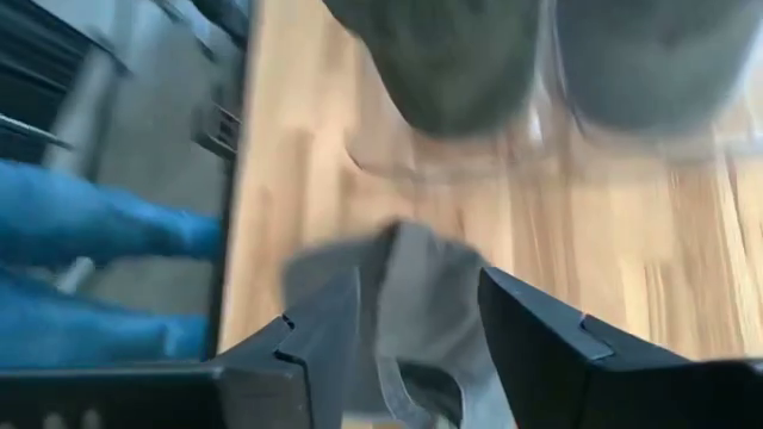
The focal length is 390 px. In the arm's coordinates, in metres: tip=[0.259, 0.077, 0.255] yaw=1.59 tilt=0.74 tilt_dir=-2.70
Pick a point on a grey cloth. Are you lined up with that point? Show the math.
Grey cloth: pixel (425, 380)
Spot straight below the gripper: (501, 315)
Error right in the picture ≈ -0.060 m
Error up in the picture ≈ -0.052 m
Picture right, in the arm's axes = (cos(yaw), sin(yaw)) = (cos(1.59), sin(1.59)) = (-0.019, 1.000)
Picture up, in the arm's axes = (-sin(yaw), cos(yaw)) = (-1.000, -0.019)
Move = error right × picture right + error up × picture up = -0.060 × (-0.019, 1.000) + (-0.052) × (-1.000, -0.019) = (0.053, -0.059) m
New position = tip + move = (0.259, 0.077) + (0.053, -0.059) = (0.312, 0.018) m
Length of the move = √(0.053² + (-0.059)²) = 0.079 m
Lined up (within 0.02 m)? 0.079 ≥ 0.02, so no
